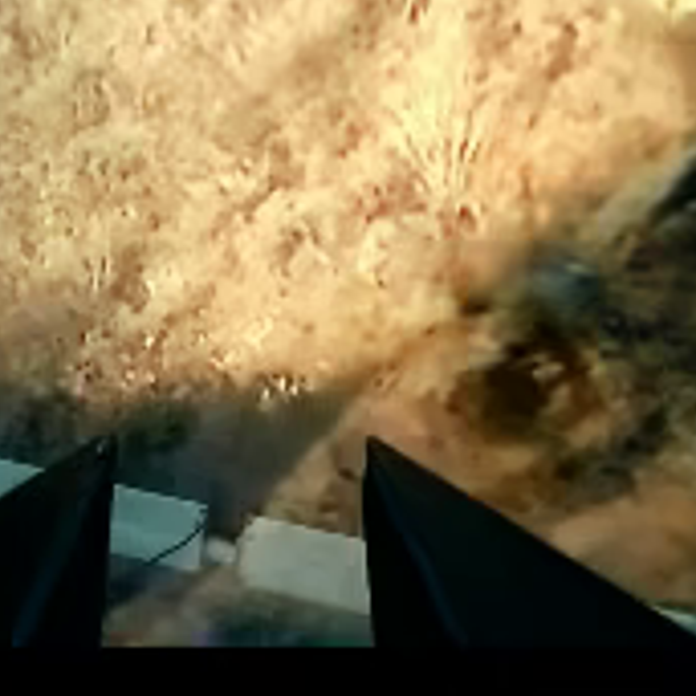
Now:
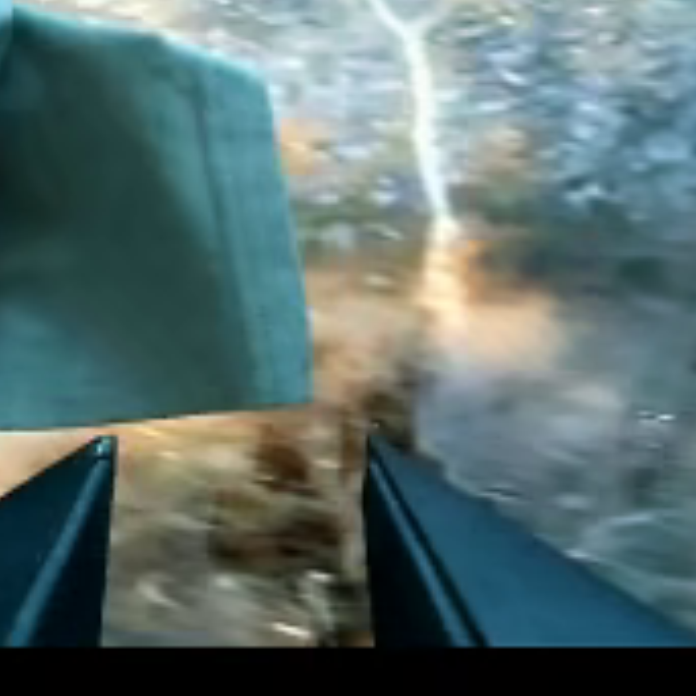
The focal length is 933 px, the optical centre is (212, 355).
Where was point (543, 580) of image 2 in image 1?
on the gripper
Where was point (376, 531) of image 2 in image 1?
on the gripper
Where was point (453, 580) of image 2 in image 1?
on the gripper
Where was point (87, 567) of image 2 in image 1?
on the gripper
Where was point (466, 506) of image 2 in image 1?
on the gripper
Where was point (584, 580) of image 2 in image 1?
on the gripper
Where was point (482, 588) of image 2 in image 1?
on the gripper
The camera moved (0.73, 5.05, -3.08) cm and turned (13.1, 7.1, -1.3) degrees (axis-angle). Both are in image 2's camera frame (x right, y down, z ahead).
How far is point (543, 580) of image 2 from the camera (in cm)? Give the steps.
In image 1: it moves with the camera, so can't triangulate
Estimated depth ≈ 11.2 cm
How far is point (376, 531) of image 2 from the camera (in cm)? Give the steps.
In image 1: it moves with the camera, so can't triangulate
Estimated depth ≈ 15.5 cm
